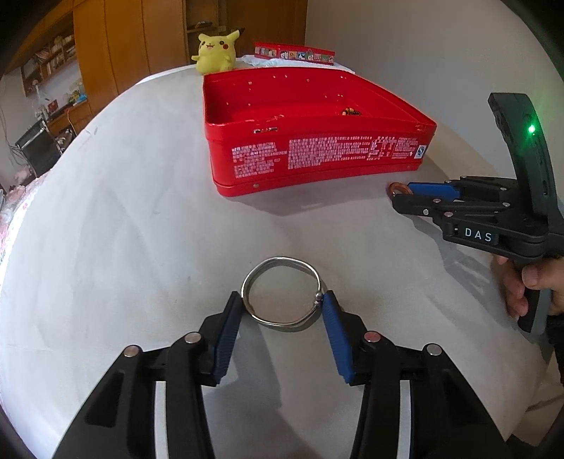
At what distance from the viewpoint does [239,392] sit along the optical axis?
0.094m

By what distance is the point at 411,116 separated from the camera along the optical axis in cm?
20.7

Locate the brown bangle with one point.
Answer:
[399, 188]

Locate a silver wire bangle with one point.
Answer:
(282, 293)

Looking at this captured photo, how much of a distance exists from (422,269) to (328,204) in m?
0.095

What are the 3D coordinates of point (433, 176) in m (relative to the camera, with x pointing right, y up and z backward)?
(0.194, 0.082, -0.218)

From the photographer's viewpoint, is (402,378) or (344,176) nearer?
(402,378)

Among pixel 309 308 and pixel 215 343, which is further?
pixel 309 308

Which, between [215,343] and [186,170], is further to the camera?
[186,170]

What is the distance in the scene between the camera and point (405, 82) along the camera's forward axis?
894mm

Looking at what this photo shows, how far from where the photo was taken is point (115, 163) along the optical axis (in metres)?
0.213

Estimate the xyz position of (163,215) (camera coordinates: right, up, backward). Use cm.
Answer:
(-9.9, 2.1, -16.2)

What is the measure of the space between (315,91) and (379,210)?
276 mm

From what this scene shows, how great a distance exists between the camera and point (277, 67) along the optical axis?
0.267 meters

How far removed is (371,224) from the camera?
165 millimetres

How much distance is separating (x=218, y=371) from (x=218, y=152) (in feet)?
0.451

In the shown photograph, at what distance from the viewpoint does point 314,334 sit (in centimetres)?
11.5

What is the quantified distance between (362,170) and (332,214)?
0.070 meters

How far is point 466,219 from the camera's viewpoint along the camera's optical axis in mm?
100
